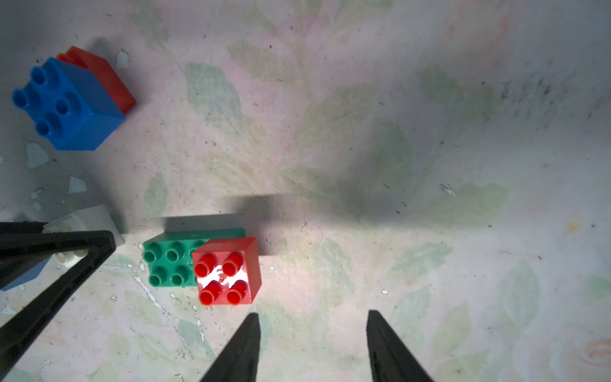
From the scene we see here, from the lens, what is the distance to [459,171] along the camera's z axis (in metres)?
0.137

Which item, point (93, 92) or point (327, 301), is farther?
point (327, 301)

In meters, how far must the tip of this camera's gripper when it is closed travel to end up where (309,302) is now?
0.072

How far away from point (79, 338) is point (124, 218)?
123mm

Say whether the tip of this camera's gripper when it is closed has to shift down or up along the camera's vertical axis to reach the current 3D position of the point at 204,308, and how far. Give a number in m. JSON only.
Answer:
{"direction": "down", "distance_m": 0.034}

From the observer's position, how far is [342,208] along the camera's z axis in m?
0.148

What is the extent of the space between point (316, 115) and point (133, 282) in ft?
0.625

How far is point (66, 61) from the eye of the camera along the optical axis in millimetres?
124

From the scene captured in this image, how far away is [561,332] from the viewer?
0.150m

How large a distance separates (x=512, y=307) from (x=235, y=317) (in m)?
0.203

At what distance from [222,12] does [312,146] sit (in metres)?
0.096

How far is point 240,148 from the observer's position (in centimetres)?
14.8

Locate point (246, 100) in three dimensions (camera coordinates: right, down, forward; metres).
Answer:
(-0.041, -0.059, 0.141)

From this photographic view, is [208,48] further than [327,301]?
No

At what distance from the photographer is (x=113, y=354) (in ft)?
0.625

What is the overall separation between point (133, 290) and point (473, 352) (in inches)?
10.61

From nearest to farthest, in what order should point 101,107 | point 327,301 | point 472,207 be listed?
point 101,107, point 472,207, point 327,301

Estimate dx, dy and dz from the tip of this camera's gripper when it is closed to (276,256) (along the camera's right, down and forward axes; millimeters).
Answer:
(-24, -9, 64)

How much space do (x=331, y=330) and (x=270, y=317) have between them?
48 millimetres

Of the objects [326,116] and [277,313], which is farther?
[277,313]

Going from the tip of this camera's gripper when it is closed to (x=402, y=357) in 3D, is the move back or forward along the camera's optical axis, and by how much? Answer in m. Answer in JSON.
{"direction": "back", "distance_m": 0.028}

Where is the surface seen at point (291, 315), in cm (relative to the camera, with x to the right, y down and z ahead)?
(-1.3, 8.6, 16.7)

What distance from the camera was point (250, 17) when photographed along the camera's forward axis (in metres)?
0.133

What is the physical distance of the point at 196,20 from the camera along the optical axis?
5.36 inches

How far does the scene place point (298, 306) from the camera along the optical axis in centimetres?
16.4

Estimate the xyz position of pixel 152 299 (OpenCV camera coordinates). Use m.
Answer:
(-0.129, 0.079, 0.177)

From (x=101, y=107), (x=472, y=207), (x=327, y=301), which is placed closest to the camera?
(x=101, y=107)
